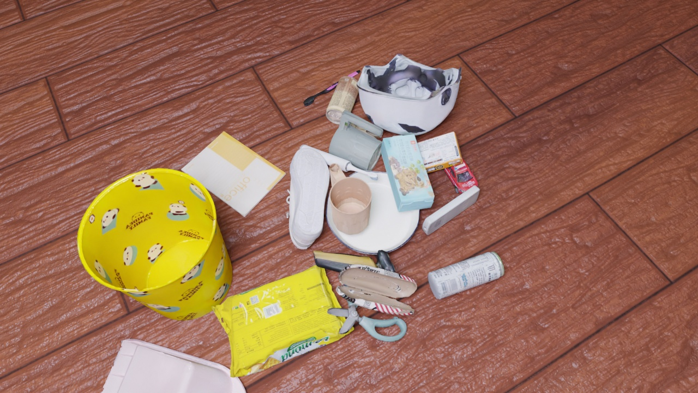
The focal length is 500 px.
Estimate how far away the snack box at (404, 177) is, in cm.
109.6
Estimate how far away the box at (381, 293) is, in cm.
96.6
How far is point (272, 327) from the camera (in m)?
0.948
